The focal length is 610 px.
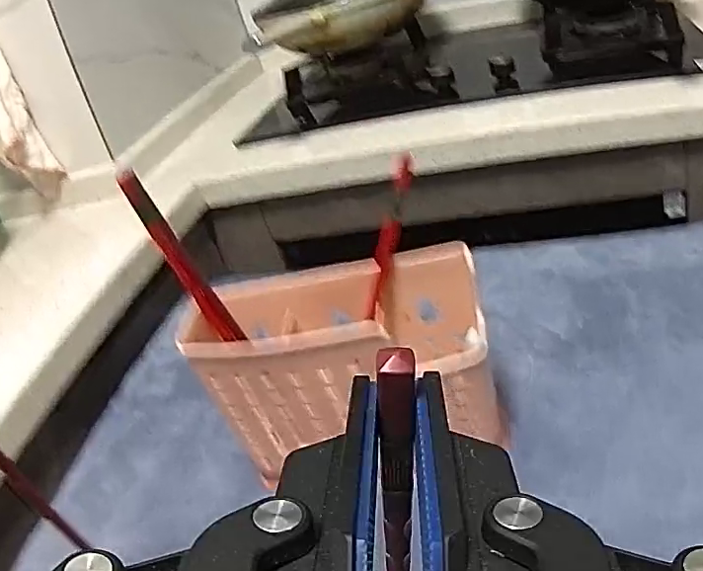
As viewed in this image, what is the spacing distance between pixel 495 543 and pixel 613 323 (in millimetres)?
445

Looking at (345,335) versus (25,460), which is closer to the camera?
(345,335)

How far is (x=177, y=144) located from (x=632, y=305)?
830 millimetres

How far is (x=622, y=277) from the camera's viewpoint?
1.685 feet

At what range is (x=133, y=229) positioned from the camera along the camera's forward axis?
0.798m

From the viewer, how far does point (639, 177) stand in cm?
71.2

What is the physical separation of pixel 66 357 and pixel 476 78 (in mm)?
688

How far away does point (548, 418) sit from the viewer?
16.69 inches

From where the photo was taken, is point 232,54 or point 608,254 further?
point 232,54

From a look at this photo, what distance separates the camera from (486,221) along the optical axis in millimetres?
812

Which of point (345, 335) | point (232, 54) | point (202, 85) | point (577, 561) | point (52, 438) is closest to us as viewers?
point (577, 561)

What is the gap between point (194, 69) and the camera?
1120 millimetres

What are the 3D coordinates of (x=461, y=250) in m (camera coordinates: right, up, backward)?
(0.068, 0.021, -0.373)

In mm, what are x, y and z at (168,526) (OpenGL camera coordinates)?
(-148, -193, -449)

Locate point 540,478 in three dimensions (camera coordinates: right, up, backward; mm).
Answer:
(126, -132, -387)

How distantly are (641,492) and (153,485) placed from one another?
0.384 meters

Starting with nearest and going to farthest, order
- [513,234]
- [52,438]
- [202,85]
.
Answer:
[52,438] < [513,234] < [202,85]

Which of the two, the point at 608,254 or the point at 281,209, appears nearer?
the point at 608,254

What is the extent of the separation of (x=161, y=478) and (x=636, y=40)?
864 millimetres

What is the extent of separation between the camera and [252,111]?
1.100 metres

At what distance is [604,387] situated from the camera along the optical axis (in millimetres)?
427

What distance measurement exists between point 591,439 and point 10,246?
0.928 meters

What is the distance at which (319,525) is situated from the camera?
0.264ft
